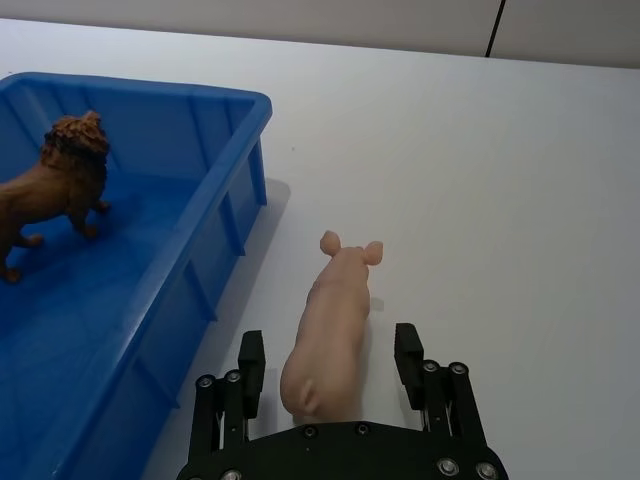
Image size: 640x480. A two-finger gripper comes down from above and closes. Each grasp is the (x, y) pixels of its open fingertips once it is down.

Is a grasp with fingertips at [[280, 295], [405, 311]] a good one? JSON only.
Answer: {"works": true}

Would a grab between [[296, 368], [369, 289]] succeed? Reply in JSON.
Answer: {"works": false, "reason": "too_narrow"}

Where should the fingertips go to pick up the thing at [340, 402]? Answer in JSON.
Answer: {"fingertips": [[282, 323], [386, 348]]}

